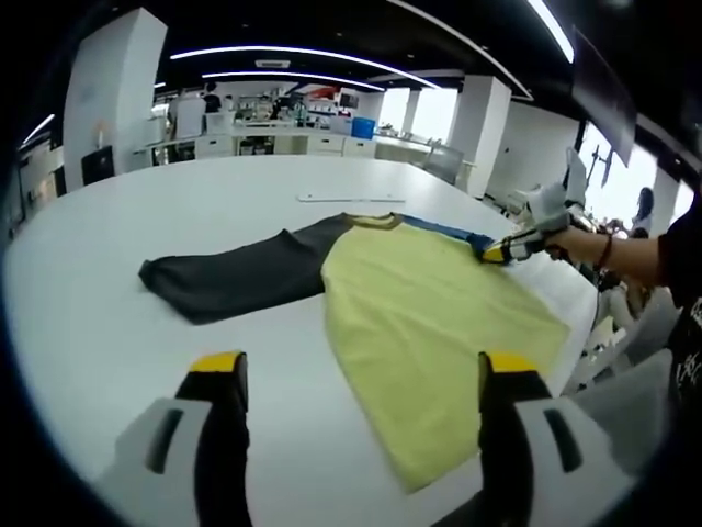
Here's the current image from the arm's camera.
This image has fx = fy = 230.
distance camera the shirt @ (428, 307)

In camera coordinates, the shirt @ (428, 307) has a depth of 288 mm.

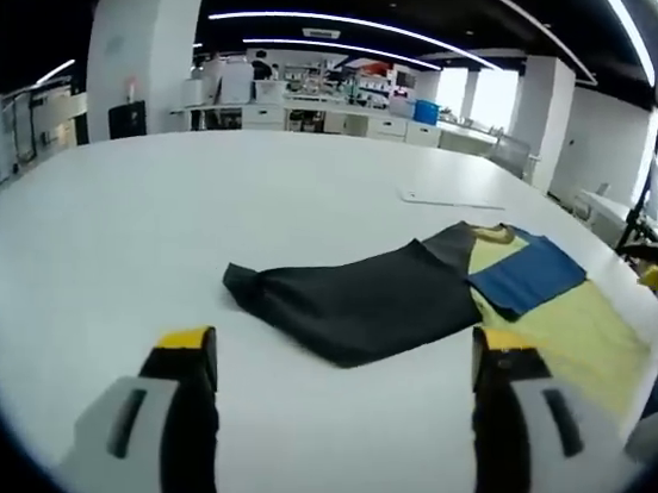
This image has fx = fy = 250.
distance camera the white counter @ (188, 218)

In camera coordinates, the white counter @ (188, 218) has a depth of 345 mm.

